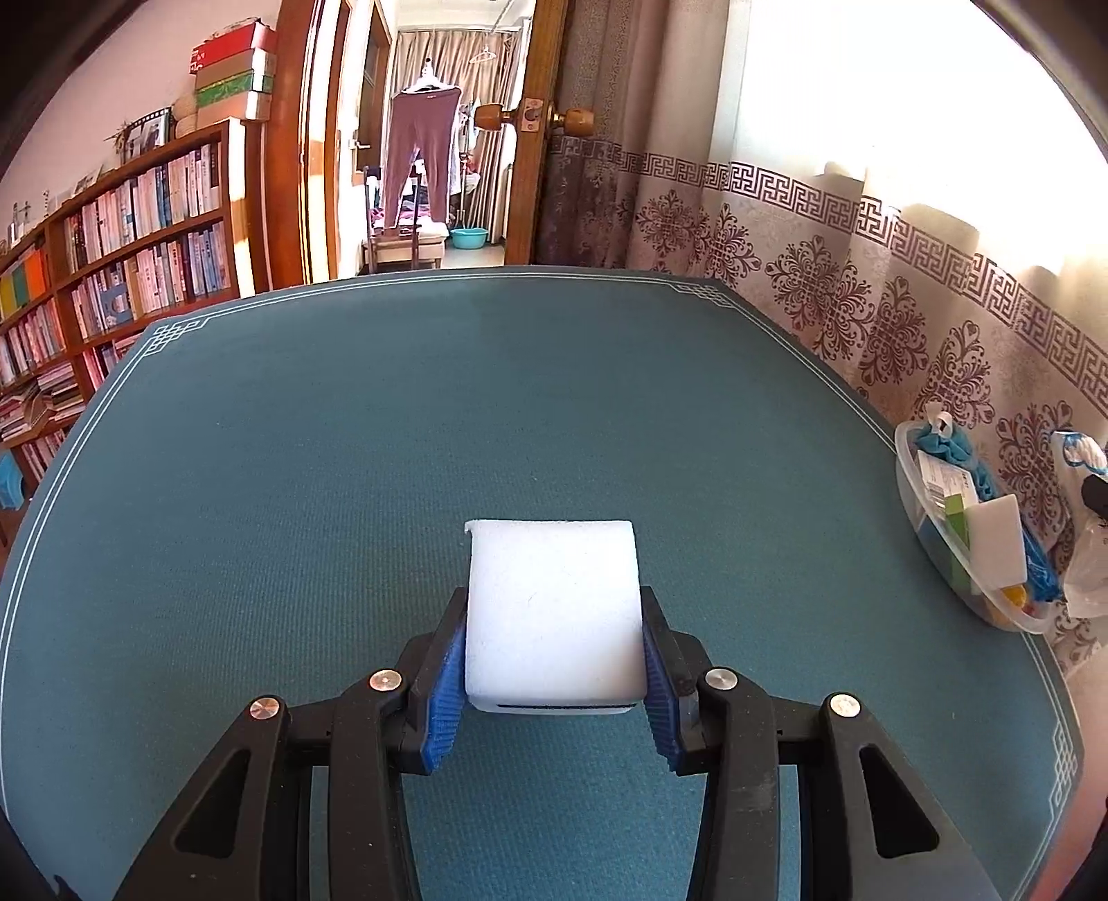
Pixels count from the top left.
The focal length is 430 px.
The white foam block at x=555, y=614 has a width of 0.043 m.
